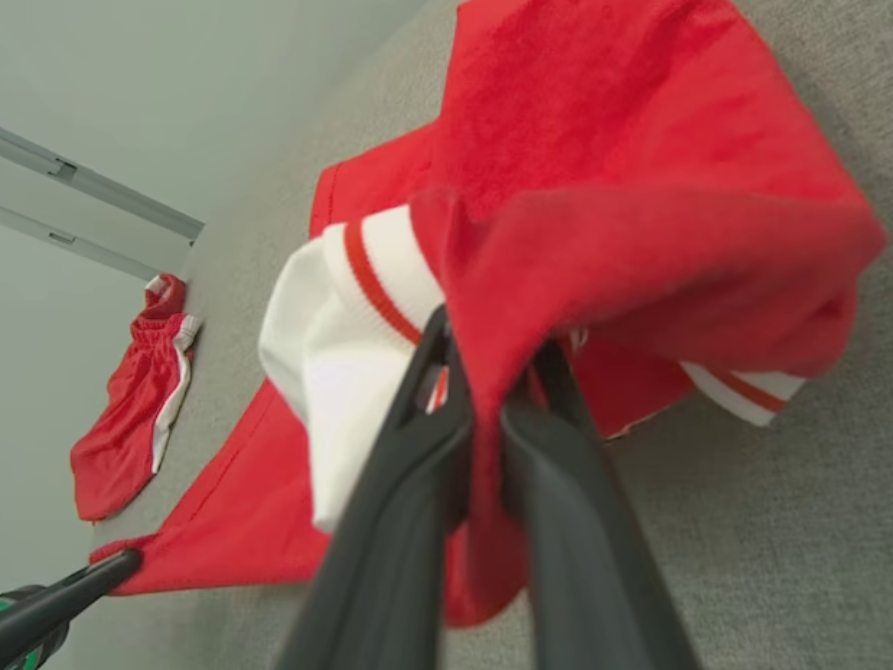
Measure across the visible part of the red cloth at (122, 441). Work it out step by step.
Actual size ≈ 18.4 cm
Edge pixels: (86, 520), (183, 310)
Size in the image = √((183 − 86)² + (520 − 310)²) = 231 px
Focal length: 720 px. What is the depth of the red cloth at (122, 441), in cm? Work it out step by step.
Depth = focal length × actual size / size in the image = 720 × 18.4 / 231 = 57.4 cm
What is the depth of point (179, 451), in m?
0.48
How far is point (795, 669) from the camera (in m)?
0.17
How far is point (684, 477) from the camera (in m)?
0.21
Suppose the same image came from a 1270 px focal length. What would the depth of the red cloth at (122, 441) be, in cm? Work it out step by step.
Depth = focal length × actual size / size in the image = 1270 × 18.4 / 231 = 101.2 cm
